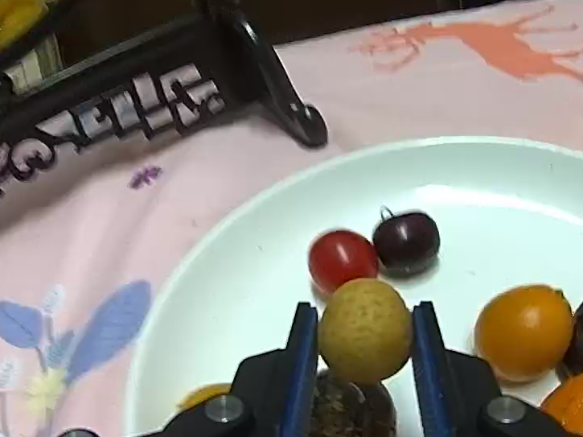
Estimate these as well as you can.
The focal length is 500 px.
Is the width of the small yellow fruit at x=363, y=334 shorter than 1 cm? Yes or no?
no

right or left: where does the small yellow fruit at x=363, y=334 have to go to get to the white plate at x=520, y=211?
right

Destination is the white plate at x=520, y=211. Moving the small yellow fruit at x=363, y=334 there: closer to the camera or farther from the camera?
farther

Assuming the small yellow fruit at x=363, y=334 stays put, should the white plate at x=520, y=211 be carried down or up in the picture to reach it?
down

